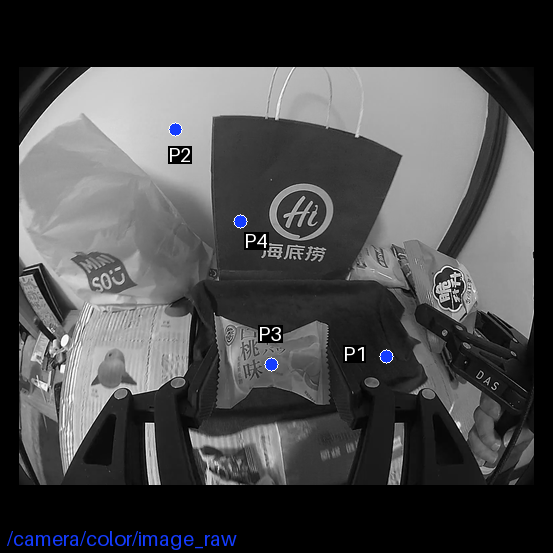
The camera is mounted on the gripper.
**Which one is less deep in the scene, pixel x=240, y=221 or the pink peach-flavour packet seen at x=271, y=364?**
pink peach-flavour packet seen at x=271, y=364

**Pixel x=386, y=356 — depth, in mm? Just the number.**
280

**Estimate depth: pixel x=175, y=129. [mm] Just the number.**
234

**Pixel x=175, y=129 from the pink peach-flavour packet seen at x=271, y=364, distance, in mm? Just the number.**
350

